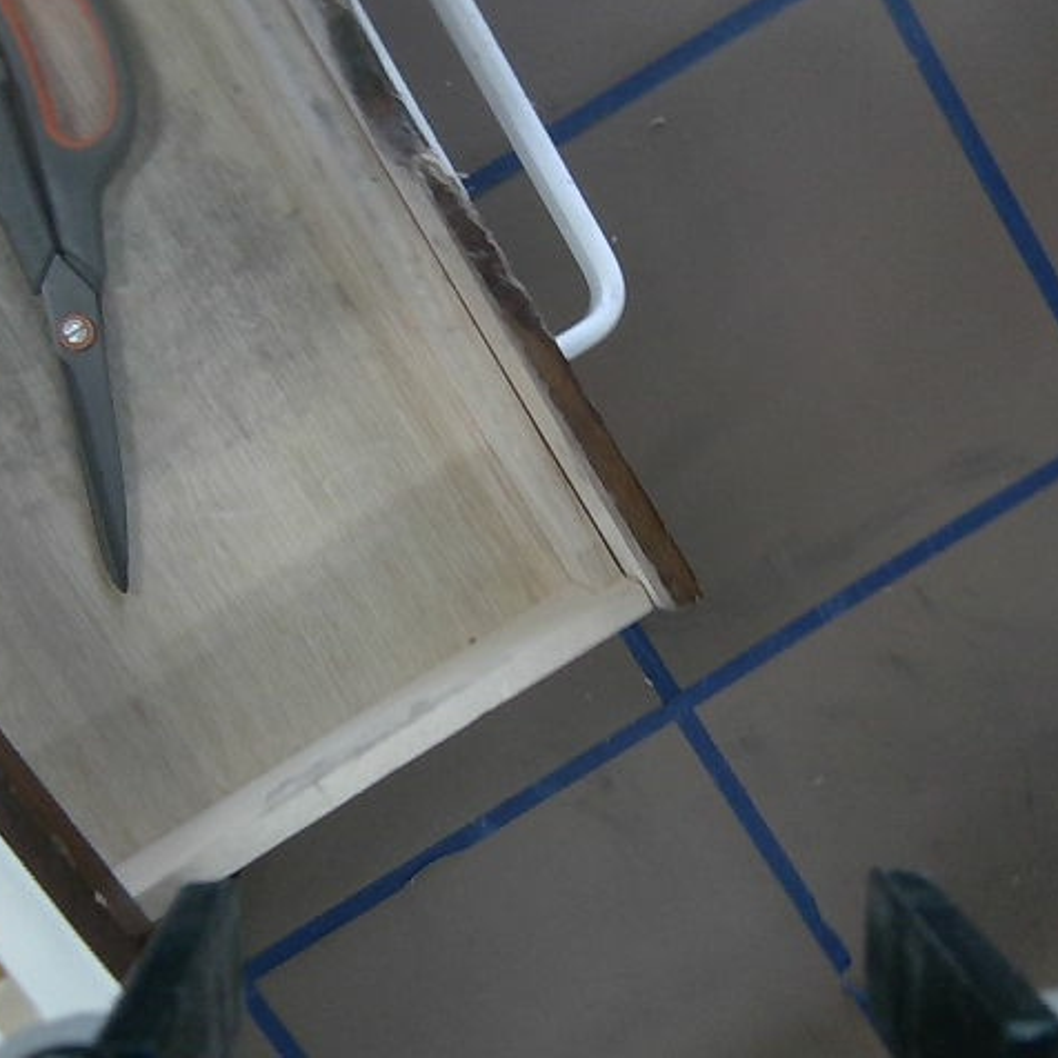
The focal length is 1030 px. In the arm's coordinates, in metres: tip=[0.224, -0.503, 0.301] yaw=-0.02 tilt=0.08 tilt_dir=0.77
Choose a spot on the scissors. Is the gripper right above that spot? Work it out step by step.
Scissors: at (43, 170)
Spot straight below the gripper: (489, 711)
Offset right in the image ≈ -0.129 m
Offset up in the image ≈ 0.161 m
Image right, in the arm's axes = (cos(yaw), sin(yaw)) = (cos(-0.02), sin(-0.02)) = (1.000, -0.020)
Image up, in the arm's axes = (-sin(yaw), cos(yaw)) = (0.020, 1.000)
Move = offset right × image right + offset up × image up = -0.129 × (1.000, -0.020) + 0.161 × (0.020, 1.000) = (-0.126, 0.164) m
New position = tip + move = (0.224, -0.503) + (-0.126, 0.164) = (0.098, -0.339) m
Distance to move = √((-0.126)² + 0.164²) = 0.207 m
Lined up (within 0.02 m)? 0.207 ≥ 0.02, so no
